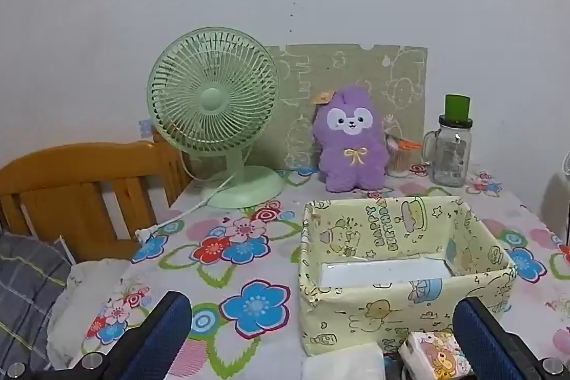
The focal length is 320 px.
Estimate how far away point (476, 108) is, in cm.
68.5
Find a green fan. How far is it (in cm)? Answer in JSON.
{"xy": [212, 87], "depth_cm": 43.3}
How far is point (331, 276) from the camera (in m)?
0.385
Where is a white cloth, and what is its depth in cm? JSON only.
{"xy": [93, 281], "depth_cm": 50.8}
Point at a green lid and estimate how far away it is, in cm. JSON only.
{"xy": [457, 105], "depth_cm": 55.7}
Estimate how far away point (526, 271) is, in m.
0.373
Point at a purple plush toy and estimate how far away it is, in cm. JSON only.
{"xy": [349, 133], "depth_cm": 59.8}
